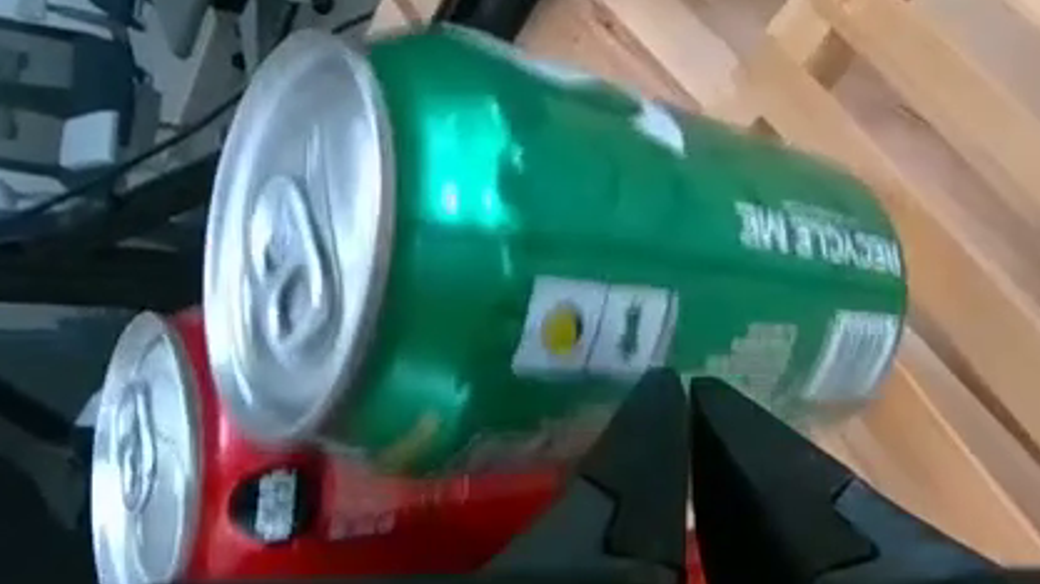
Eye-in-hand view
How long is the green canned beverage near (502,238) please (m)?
0.125
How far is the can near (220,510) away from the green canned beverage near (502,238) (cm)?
7.1
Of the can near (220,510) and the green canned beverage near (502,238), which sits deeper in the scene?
can
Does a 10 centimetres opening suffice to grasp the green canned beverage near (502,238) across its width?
yes
